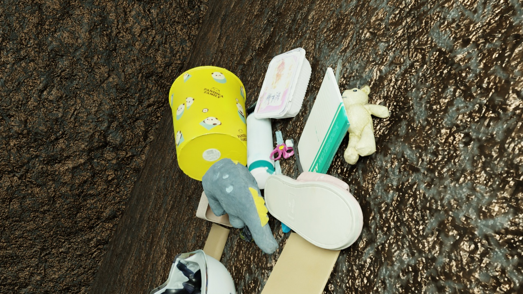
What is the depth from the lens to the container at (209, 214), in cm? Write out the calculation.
Edges: (196, 214), (232, 225)
Physical size parallel to the image plane ~ 10.3 cm
Size in pixels = sqrt((232 - 196)**2 + (225 - 214)**2) = 38 px
Focal length ~ 370 px
Depth = focal length * physical size / size in pixels = 370 * 10.3 / 38 = 100.3 cm
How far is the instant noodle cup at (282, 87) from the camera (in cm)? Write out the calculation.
Edges: (298, 47), (275, 118)
Physical size parallel to the image plane ~ 18.2 cm
Size in pixels = sqrt((298 - 275)**2 + (118 - 47)**2) = 75 px
Depth = focal length * physical size / size in pixels = 370 * 18.2 / 75 = 89.8 cm
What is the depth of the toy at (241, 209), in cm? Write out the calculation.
Edges: (223, 158), (264, 252)
Physical size parallel to the image plane ~ 22.3 cm
Size in pixels = sqrt((264 - 223)**2 + (252 - 158)**2) = 103 px
Depth = focal length * physical size / size in pixels = 370 * 22.3 / 103 = 80.1 cm
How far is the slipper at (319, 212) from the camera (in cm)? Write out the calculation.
Edges: (264, 194), (362, 227)
Physical size parallel to the image plane ~ 18.0 cm
Size in pixels = sqrt((362 - 264)**2 + (227 - 194)**2) = 103 px
Depth = focal length * physical size / size in pixels = 370 * 18.0 / 103 = 64.7 cm
